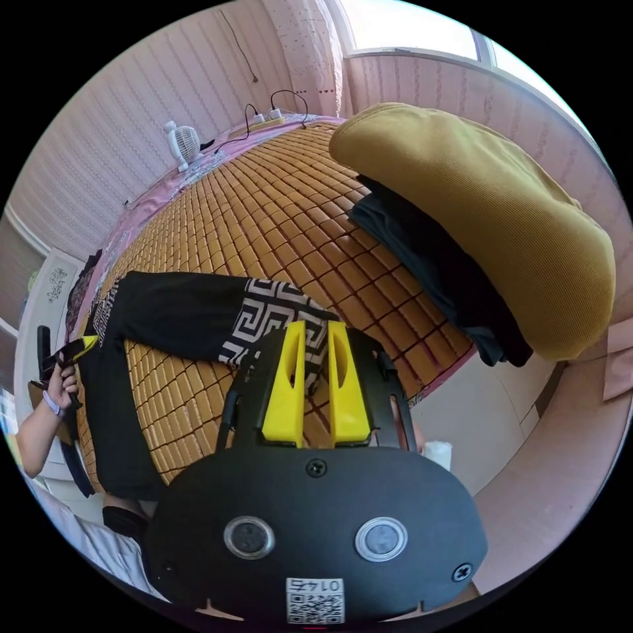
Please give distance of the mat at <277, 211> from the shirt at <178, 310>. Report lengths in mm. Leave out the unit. 203
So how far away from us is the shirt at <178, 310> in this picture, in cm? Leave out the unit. 21.5
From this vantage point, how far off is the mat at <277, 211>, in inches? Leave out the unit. 9.6
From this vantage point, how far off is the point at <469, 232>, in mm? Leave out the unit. 82
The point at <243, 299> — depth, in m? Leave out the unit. 0.196
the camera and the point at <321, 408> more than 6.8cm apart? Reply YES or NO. YES.
